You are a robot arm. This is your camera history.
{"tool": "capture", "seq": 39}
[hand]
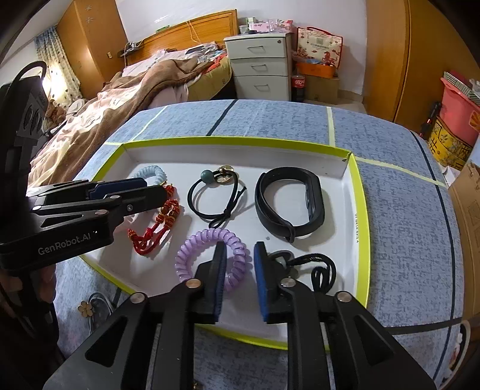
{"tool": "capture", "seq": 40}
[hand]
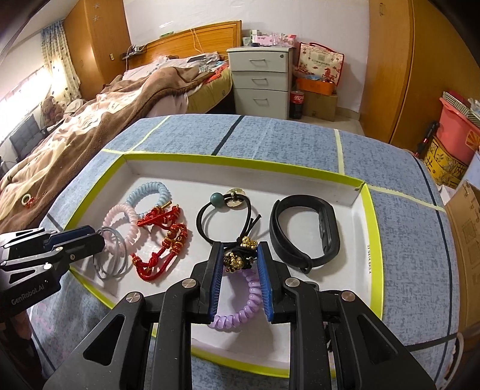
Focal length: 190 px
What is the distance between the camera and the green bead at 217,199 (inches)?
6.4

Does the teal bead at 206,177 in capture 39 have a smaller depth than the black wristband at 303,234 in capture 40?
nope

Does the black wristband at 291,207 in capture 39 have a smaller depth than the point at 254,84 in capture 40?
yep

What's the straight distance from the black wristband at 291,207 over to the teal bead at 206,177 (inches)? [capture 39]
3.2

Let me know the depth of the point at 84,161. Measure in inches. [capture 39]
16.8

